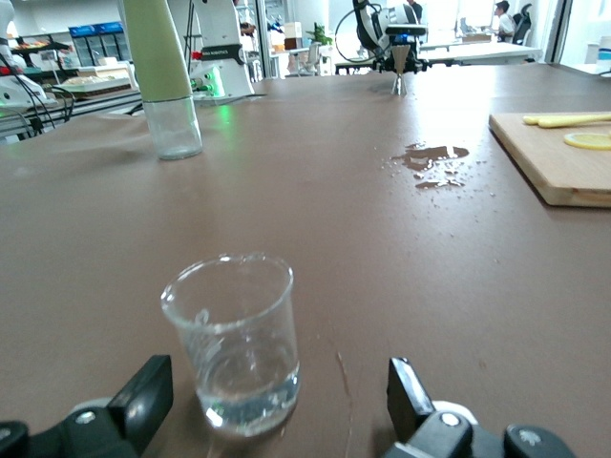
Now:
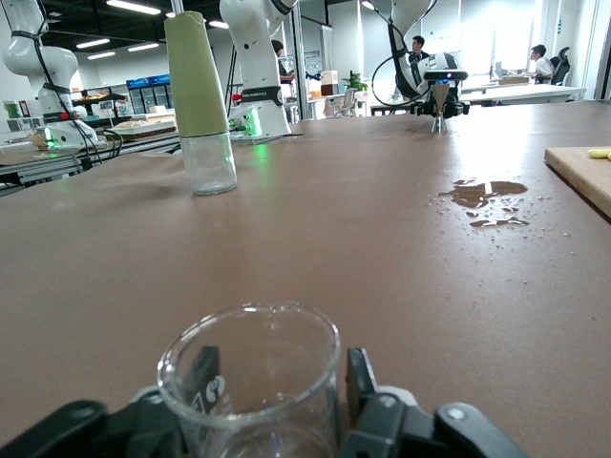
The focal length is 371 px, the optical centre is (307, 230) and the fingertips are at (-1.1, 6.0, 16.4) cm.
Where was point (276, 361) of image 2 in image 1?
[248, 299]
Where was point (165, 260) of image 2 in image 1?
[140, 223]
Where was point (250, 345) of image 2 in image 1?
[227, 287]
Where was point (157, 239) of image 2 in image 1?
[129, 204]
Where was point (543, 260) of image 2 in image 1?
[470, 217]
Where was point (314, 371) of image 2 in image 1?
[274, 300]
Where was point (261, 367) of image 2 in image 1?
[236, 304]
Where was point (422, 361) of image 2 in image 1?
[364, 299]
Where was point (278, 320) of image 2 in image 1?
[247, 266]
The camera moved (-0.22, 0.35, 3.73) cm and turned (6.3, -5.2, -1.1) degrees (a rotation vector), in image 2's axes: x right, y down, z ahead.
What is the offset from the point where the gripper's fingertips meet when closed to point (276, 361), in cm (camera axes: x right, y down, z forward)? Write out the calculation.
Same point in image 1: (248, 299)
Lens distortion: small, but the shift is too small to rely on once the turn is undone
Depth ≈ 14.8 cm
Right of the camera = (x - centre x) · depth / focal length = (276 - 307) · 14.8 / 371 = -1.2 cm
Down from the camera = (y - centre y) · depth / focal length = (361 - 230) · 14.8 / 371 = 5.2 cm
From the fingertips = (right, down, depth) - fingertips = (-1.2, 5.2, 14.8) - (-1.1, 6.0, 16.4) = (-0.1, -0.8, -1.6) cm
Between the fingers? yes
